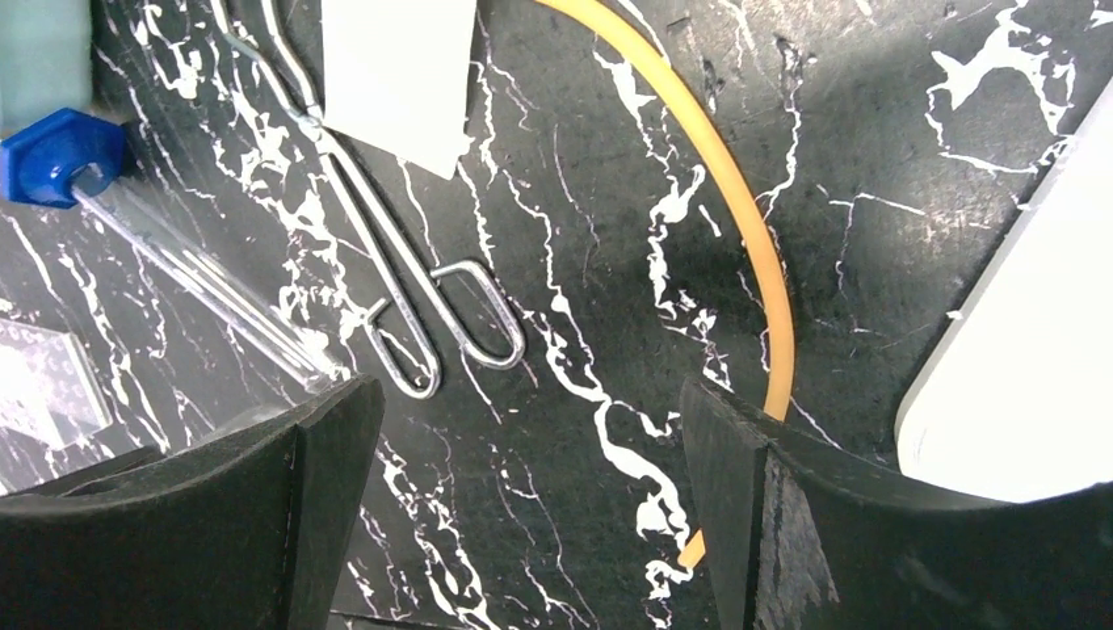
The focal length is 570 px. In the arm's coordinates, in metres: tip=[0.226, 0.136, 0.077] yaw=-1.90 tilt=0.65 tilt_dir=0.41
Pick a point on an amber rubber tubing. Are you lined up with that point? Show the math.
Amber rubber tubing: at (709, 143)
Going straight down, the gripper lands at: (617, 305)
Gap right in the image ≈ 0.028 m
Gap up in the image ≈ 0.057 m
Image right, in the arm's axes = (cos(yaw), sin(yaw)) = (cos(-1.90), sin(-1.90)) = (-0.323, -0.946)
Image up, in the arm's axes = (-sin(yaw), cos(yaw)) = (0.946, -0.323)
Move = gap right × image right + gap up × image up = 0.028 × (-0.323, -0.946) + 0.057 × (0.946, -0.323) = (0.045, -0.045) m
New position = tip + move = (0.226, 0.136) + (0.045, -0.045) = (0.271, 0.091) m
Length of the move = √(0.045² + (-0.045)²) = 0.064 m
Lined up (within 0.02 m)? 0.064 ≥ 0.02, so no
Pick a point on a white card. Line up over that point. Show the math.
White card: at (395, 40)
Going straight down, the gripper lands at: (617, 305)
Gap right in the image ≈ -0.079 m
Gap up in the image ≈ 0.087 m
Image right, in the arm's axes = (cos(yaw), sin(yaw)) = (cos(-1.90), sin(-1.90)) = (-0.323, -0.946)
Image up, in the arm's axes = (-sin(yaw), cos(yaw)) = (0.946, -0.323)
Move = gap right × image right + gap up × image up = -0.079 × (-0.323, -0.946) + 0.087 × (0.946, -0.323) = (0.108, 0.047) m
New position = tip + move = (0.226, 0.136) + (0.108, 0.047) = (0.334, 0.183) m
Length of the move = √(0.108² + 0.047²) = 0.118 m
Lined up already (within 0.02 m)? 0.118 ≥ 0.02, so no
